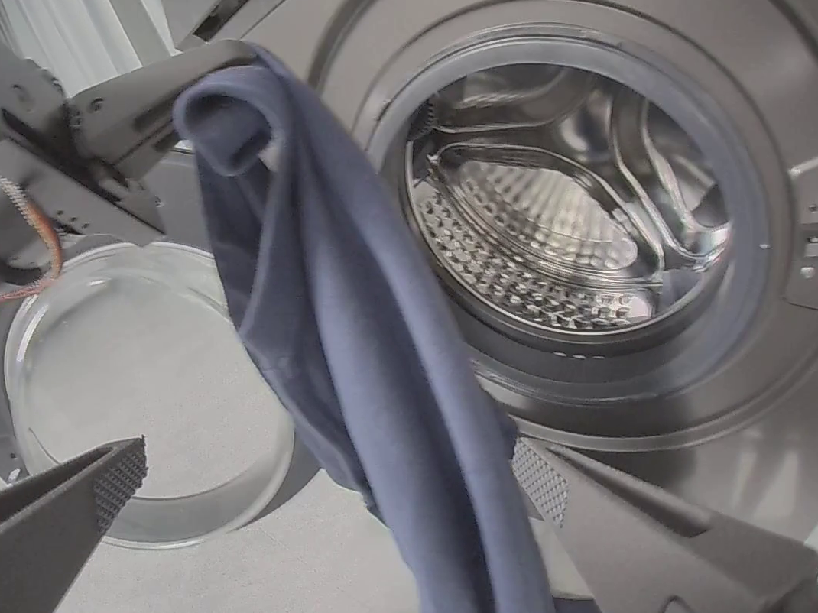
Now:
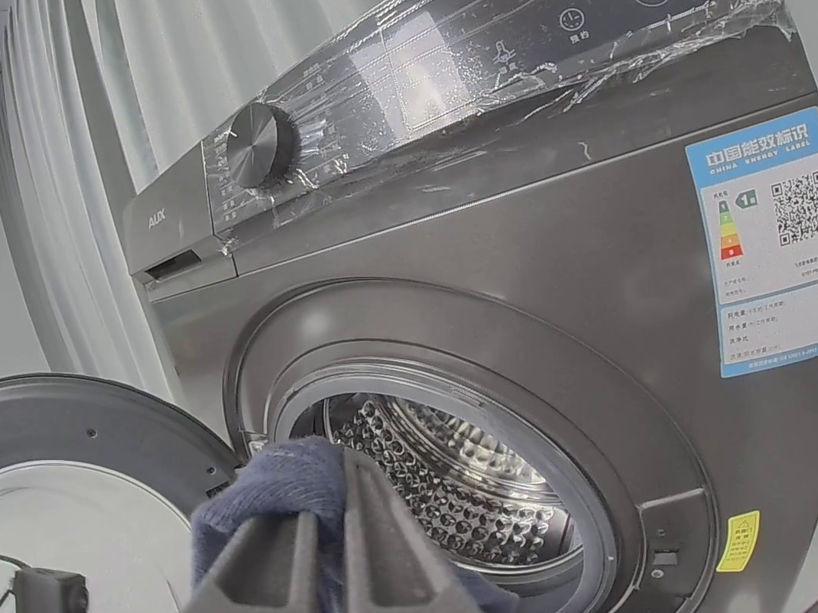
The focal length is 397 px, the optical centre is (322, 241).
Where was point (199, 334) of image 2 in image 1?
hidden
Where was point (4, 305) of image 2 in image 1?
hidden
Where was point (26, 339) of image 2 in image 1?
hidden
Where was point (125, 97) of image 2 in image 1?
out of view
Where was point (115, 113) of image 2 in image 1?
out of view
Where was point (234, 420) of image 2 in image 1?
hidden
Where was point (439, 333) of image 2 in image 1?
out of view
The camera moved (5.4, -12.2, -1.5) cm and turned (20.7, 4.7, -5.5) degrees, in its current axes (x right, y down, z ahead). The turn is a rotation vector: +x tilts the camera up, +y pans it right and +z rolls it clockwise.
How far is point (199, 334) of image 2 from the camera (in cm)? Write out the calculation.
Same point in image 1: hidden, so can't triangulate
Depth by eye ≈ 41.1 cm
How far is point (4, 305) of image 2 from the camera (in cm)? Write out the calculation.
Same point in image 1: hidden, so can't triangulate
Depth by eye ≈ 318.2 cm
